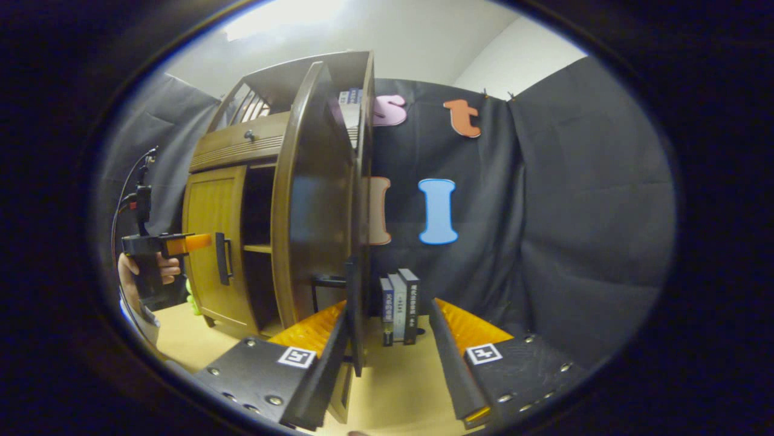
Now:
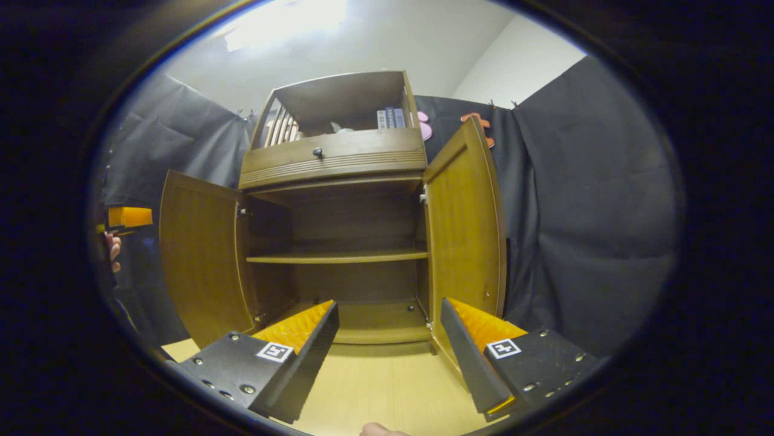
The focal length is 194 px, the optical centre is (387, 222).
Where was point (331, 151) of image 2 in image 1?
[264, 133]
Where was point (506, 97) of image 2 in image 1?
[504, 87]
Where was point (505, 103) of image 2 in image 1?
[501, 94]
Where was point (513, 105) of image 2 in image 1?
[509, 96]
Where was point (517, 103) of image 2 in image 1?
[514, 94]
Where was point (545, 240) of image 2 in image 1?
[528, 248]
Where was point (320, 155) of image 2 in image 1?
[252, 137]
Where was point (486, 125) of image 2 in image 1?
[473, 113]
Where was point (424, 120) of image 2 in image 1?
[400, 103]
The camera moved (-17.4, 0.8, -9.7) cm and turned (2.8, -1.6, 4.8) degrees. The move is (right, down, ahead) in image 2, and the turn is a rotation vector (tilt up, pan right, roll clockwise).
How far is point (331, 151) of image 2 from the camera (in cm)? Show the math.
Same point in image 1: (264, 133)
Lens distortion: too large to triangulate
Depth ≈ 49.9 cm
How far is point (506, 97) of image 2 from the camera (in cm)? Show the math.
Same point in image 1: (504, 87)
Lens distortion: too large to triangulate
Depth ≈ 100.8 cm
